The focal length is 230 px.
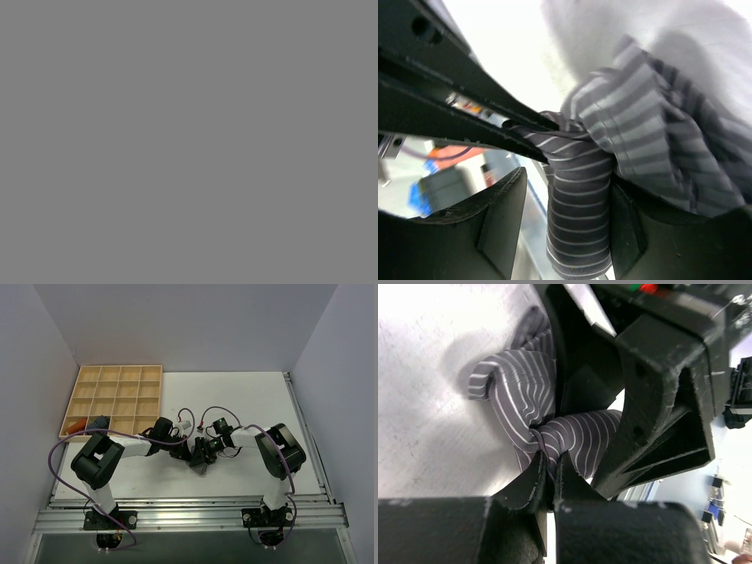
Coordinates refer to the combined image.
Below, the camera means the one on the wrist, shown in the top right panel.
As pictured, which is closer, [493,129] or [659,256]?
[659,256]

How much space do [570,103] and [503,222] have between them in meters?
0.057

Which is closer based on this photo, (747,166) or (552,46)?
(747,166)

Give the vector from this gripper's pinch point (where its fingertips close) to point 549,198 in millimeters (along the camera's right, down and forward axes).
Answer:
(-5, 14, -21)

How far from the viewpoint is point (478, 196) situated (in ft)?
0.306

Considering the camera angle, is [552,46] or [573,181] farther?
[552,46]

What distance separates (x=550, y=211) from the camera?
12.7 centimetres

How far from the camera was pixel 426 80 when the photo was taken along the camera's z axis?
3.43 inches

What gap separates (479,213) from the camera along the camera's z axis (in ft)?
0.242

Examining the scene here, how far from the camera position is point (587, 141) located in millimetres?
111

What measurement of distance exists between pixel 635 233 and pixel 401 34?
105 mm

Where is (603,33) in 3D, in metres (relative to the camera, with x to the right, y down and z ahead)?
(0.018, -0.049, 0.106)

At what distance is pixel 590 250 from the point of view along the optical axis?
4.69 inches

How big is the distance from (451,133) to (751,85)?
10.4 centimetres

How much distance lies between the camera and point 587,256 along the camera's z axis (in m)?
0.120

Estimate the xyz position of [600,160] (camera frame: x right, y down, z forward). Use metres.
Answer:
(0.018, 0.010, 0.112)

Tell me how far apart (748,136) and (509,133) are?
0.090 meters

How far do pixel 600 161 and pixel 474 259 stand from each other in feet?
0.226

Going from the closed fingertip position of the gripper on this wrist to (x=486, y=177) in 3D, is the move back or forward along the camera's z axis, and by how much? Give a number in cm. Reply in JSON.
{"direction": "forward", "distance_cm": 72.7}

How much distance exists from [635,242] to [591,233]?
4.1cm

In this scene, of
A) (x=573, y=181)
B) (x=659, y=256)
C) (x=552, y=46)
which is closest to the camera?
(x=659, y=256)

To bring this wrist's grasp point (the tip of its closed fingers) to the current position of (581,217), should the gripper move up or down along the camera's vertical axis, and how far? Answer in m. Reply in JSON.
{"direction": "down", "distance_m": 0.021}

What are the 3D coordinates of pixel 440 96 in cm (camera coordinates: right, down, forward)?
(-5.0, -1.7, 9.3)

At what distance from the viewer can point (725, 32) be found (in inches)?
2.56

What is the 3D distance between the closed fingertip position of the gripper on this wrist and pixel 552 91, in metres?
0.061

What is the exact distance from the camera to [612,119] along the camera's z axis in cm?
8.6

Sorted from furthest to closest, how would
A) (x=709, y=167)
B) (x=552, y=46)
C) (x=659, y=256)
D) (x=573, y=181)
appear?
(x=552, y=46) > (x=573, y=181) > (x=709, y=167) > (x=659, y=256)
